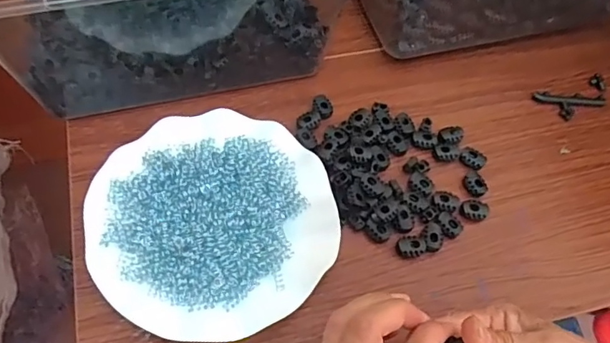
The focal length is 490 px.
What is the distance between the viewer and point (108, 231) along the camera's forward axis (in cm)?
35.7

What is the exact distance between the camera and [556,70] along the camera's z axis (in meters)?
0.495

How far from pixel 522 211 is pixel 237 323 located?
253mm

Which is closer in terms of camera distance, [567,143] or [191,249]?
[191,249]

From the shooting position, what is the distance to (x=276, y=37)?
416 millimetres

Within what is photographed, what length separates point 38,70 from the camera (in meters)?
0.384

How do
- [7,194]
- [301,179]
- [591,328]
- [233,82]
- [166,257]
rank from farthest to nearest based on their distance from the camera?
[591,328]
[7,194]
[233,82]
[301,179]
[166,257]

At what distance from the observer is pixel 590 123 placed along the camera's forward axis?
0.467 meters

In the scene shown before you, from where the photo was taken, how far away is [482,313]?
0.316 meters

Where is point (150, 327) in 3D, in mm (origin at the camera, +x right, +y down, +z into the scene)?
(-105, 105, 326)

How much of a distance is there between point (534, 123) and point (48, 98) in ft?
1.420

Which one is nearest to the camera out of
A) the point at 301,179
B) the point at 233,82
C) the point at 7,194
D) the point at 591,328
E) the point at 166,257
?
the point at 166,257

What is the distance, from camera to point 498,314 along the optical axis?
315 millimetres

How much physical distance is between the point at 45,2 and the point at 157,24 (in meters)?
0.161

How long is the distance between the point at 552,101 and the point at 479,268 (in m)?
0.192

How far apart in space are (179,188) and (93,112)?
4.92 inches

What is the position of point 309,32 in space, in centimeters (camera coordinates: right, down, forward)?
(0.3, -12.0, 42.4)

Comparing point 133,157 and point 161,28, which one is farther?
point 161,28

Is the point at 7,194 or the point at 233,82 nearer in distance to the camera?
the point at 233,82

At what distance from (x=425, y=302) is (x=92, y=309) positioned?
249 millimetres

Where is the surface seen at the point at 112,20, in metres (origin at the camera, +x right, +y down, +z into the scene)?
(-0.171, -0.134, 0.430)

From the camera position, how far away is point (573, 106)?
47.1cm

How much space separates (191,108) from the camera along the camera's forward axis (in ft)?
1.505
